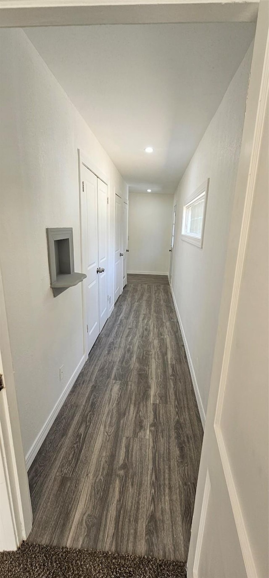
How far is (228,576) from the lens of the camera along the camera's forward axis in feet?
1.85

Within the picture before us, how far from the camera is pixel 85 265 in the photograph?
2410 mm

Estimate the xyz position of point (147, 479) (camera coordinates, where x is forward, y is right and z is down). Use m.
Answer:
(1.43, 0.08, 1.15)

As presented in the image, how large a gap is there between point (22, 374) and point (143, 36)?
1.86 meters

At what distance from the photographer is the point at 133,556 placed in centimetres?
109

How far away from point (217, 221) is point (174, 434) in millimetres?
1589

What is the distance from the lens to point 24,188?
1270 millimetres

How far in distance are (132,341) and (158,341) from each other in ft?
1.12

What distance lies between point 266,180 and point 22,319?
50.1 inches

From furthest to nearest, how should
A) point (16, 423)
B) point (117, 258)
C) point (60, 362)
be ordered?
point (117, 258), point (60, 362), point (16, 423)

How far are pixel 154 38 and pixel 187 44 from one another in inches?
6.7

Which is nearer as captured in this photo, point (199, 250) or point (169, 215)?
point (199, 250)

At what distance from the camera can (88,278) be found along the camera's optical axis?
2.57m

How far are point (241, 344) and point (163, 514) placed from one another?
1.25m

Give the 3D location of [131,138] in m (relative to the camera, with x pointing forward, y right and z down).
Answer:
(2.53, -0.03, -1.61)

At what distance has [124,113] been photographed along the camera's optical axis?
1954 mm

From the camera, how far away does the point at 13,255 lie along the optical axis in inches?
47.1

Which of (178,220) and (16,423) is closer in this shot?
(16,423)

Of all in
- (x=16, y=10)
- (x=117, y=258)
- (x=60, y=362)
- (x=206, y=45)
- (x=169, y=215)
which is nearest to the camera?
(x=16, y=10)

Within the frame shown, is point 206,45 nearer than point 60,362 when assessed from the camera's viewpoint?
Yes

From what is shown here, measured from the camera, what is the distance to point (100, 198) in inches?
115

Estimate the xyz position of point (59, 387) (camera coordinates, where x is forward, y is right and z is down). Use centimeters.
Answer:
(190, -61, 79)

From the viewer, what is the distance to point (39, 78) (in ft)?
4.45
